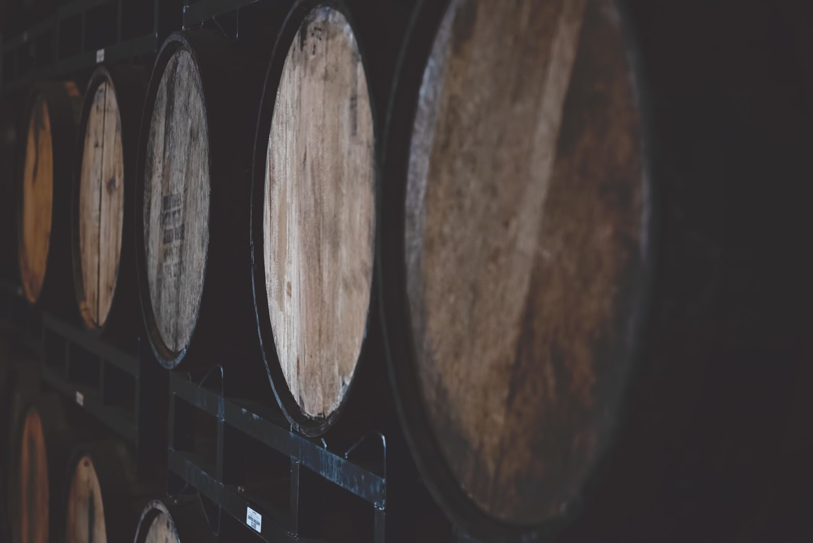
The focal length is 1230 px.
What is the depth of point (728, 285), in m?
1.121
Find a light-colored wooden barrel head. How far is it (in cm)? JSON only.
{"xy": [319, 212], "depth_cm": 160.3}
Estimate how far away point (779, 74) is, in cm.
116.4
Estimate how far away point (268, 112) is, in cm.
175.9
